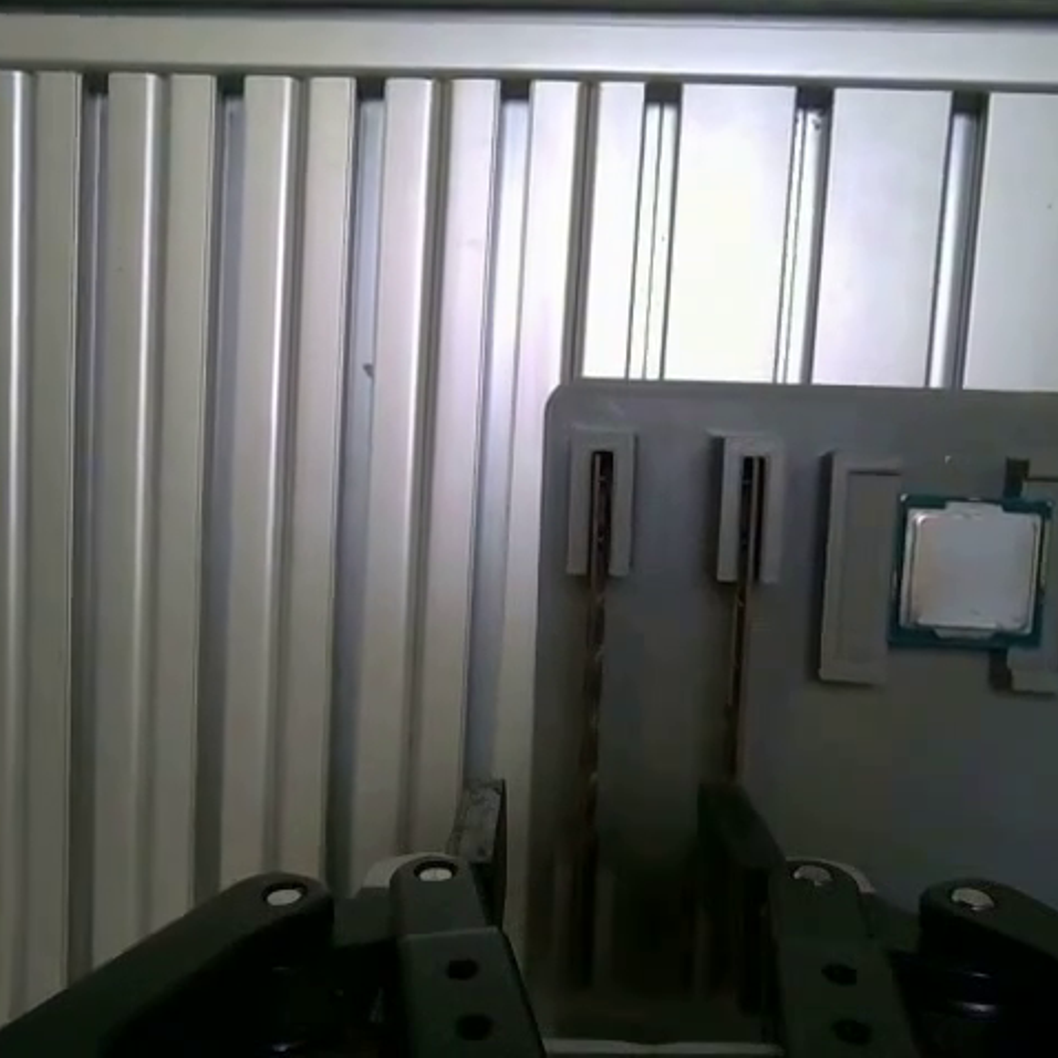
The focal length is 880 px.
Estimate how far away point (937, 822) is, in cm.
22.8
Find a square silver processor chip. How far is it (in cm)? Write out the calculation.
Position in the image: (968, 576)
Edges: (966, 637), (975, 501)
Size in pixels = sqrt((975 - 966)^2 + (637 - 501)^2) = 136 px
True size: about 3.4 cm
Depth = focal length * true size / size in pixels = 880 * 3.4 / 136 = 22.0 cm
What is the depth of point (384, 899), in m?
0.11
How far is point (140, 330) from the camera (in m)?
0.25
